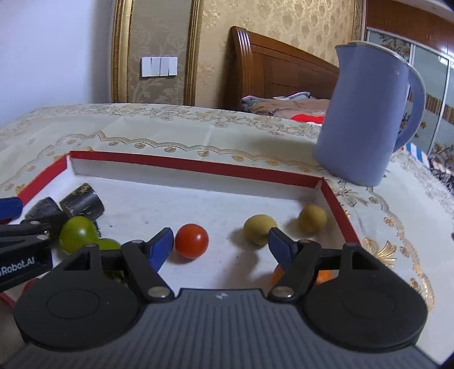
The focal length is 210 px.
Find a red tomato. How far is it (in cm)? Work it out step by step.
Position in the image: (191, 240)
Edge pixels: (189, 259), (194, 223)
Span in pixels = √((194 - 189)² + (259 - 223)²) = 36 px
Physical span ≈ 2.8 cm
Depth = focal length × physical span / span in pixels = 210 × 2.8 / 36 = 16.3 cm
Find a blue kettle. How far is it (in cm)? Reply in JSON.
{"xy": [365, 113], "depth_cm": 26.1}
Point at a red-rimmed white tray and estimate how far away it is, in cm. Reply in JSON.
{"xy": [198, 165], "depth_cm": 22.7}
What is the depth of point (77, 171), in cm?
22.9
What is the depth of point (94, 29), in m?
0.609
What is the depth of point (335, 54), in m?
1.774
